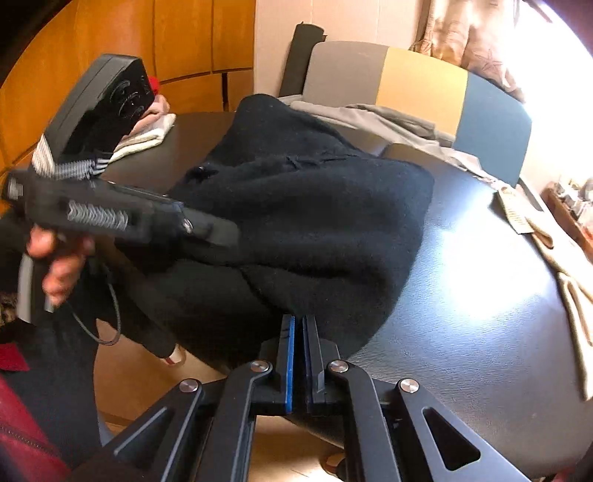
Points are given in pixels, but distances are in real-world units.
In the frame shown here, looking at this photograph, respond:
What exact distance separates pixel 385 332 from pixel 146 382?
3.125 ft

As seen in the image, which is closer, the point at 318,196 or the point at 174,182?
the point at 318,196

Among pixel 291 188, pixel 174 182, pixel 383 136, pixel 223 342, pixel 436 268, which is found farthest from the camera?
pixel 383 136

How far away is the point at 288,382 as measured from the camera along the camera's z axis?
0.221 ft

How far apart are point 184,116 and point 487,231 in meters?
0.868

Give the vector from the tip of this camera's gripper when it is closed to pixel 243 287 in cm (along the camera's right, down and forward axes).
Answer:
(-3.4, -2.0, 1.4)

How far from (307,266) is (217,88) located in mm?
1373

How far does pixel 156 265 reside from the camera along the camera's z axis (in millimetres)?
163

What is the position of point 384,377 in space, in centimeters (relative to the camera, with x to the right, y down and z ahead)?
(5.8, 7.5, 12.6)

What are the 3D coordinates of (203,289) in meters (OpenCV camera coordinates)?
(-0.062, 0.019, 0.145)

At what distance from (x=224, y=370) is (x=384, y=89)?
1.102 m

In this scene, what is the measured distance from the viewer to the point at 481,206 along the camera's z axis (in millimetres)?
287

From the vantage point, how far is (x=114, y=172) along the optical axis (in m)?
0.337

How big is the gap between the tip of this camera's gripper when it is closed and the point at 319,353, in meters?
0.049

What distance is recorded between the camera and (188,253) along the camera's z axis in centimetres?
16.2

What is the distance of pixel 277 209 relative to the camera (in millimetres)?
153

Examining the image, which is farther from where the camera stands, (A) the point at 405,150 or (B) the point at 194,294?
(A) the point at 405,150

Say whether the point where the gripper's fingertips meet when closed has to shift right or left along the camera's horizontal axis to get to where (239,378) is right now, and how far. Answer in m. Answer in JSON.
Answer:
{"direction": "left", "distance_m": 0.019}

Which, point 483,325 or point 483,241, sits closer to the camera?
point 483,325

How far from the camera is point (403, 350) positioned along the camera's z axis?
14.0 centimetres

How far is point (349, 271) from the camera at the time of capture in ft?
0.441

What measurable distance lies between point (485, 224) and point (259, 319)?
0.346 m

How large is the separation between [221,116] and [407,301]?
66.8 cm

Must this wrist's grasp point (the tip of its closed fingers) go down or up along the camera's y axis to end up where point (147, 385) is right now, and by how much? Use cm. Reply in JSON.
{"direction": "down", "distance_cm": 45.7}

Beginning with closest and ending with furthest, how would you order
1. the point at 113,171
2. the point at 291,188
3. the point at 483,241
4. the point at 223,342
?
the point at 223,342 → the point at 291,188 → the point at 483,241 → the point at 113,171

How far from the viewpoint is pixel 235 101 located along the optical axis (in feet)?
3.738

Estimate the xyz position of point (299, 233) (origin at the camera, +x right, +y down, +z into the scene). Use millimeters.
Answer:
(3, -18, 149)
